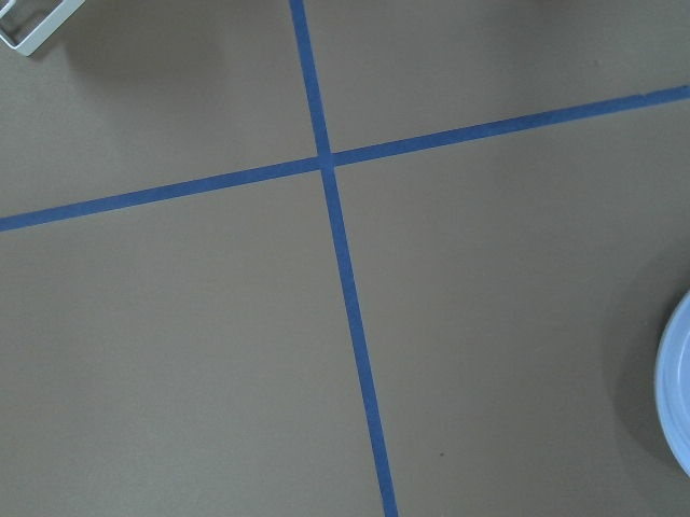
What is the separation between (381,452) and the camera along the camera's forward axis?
371 mm

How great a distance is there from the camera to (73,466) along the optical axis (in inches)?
14.79

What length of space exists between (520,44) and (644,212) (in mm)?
151

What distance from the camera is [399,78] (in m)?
0.365

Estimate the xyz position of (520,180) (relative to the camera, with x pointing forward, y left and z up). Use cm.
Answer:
(36.5, -12.7, 5.9)

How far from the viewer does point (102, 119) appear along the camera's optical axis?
369mm

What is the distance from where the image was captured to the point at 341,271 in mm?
369

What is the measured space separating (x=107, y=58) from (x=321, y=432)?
0.318m

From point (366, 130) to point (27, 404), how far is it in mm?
325

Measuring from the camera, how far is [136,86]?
36.8 cm

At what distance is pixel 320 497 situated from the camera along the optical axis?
0.372 m

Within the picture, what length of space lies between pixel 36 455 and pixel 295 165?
0.961ft

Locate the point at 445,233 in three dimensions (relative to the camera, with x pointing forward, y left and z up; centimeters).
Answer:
(36.6, -7.3, 2.1)

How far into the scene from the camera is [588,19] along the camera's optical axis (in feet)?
1.184

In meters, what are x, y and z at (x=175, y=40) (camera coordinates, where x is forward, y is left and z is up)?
(0.367, 0.125, 0.162)

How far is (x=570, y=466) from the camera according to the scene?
1.209 ft

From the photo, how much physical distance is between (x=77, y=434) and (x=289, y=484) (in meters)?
0.164

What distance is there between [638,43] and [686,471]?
0.304 metres
